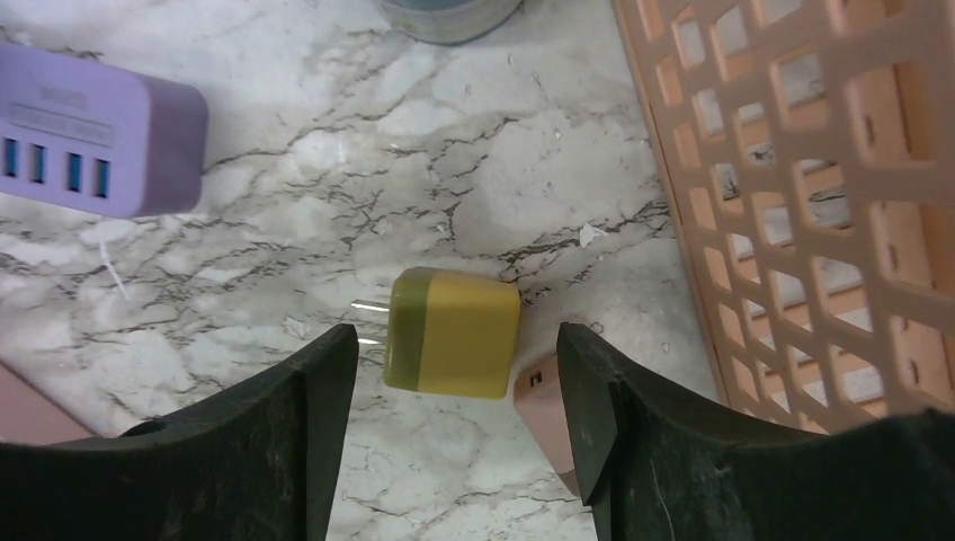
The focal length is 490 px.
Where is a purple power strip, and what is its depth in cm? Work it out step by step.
Pixel: (104, 126)
Opposite edges: (79, 208), (111, 66)
Size in the image = sqrt((111 - 79)**2 + (208 - 66)**2) = 146 px
Actual size ~ 4.8 cm
Distance = focal length * actual size / size in the image = 490 * 4.8 / 146 = 16.1 cm
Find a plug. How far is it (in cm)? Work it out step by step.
Pixel: (452, 310)
Opposite edges: (425, 391), (440, 270)
Size in the image = sqrt((440 - 425)**2 + (391 - 270)**2) = 122 px
Actual size ~ 4.3 cm
Distance = focal length * actual size / size in the image = 490 * 4.3 / 122 = 17.3 cm
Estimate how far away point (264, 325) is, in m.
0.200
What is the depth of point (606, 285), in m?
0.189
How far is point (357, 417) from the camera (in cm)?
20.6
